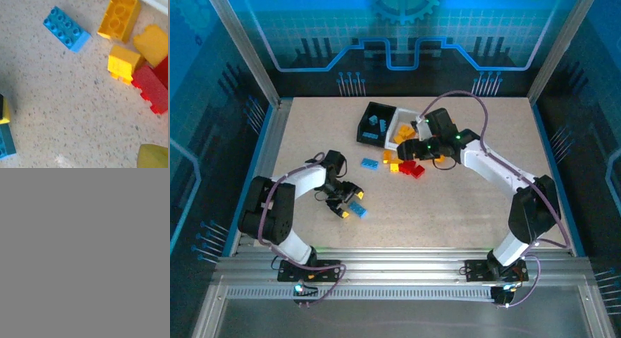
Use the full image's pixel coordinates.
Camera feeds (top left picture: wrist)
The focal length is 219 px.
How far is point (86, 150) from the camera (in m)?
0.271
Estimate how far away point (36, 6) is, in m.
0.344
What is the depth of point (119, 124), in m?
0.253
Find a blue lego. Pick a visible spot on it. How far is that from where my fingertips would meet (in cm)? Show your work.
Where the fingertips would meet: at (64, 155), depth ≈ 9.3 cm
Blue lego: at (66, 29), depth ≈ 28.5 cm
Forward = object depth − fingertip depth = 28.5 − 9.3 = 19.2 cm
Right of the fingertips ≈ 0.7 cm
Down from the fingertips ≈ -9.4 cm
Straight-line distance = √(forward² + right² + down²) = √(19.2² + 0.7² + (-9.4)²) = 21.4 cm
